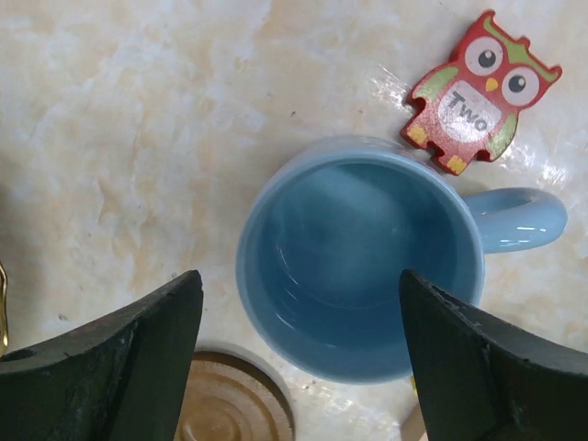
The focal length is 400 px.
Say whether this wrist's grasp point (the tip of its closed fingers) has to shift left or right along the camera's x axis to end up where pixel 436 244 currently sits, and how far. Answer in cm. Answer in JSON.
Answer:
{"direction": "right", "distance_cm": 6.4}

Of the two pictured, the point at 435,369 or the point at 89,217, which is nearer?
the point at 435,369

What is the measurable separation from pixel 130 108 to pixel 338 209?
133mm

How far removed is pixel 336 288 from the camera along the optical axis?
0.752 ft

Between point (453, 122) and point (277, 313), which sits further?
point (453, 122)

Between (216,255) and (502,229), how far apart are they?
0.517ft

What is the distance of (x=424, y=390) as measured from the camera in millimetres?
117

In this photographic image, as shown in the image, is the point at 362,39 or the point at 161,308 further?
the point at 362,39

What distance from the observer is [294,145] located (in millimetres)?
223

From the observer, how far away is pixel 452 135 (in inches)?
7.71

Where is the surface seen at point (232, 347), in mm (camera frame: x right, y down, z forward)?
(-38, 80, 250)

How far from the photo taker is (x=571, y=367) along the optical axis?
61mm

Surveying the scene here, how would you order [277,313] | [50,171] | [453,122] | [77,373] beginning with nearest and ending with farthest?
[77,373] → [277,313] → [453,122] → [50,171]

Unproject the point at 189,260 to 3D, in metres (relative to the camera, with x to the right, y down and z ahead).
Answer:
(-0.063, 0.024, 0.243)

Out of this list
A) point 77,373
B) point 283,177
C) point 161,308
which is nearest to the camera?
point 77,373

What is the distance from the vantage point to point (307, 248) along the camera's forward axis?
22.8 cm

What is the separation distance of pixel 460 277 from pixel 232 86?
15.5 cm

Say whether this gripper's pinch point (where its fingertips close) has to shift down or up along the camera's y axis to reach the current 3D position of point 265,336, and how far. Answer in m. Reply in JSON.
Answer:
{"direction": "down", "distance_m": 0.023}

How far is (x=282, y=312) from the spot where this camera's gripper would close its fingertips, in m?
0.030

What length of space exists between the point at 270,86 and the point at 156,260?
0.406ft

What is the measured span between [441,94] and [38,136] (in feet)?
0.757

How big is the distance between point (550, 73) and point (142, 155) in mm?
220

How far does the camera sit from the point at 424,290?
12.0 cm

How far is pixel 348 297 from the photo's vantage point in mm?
228

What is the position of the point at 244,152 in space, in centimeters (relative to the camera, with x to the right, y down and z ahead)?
(-2.8, -3.8, 22.8)

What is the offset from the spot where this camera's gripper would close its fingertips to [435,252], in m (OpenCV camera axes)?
(0.064, -0.007, 0.034)

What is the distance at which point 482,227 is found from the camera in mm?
150
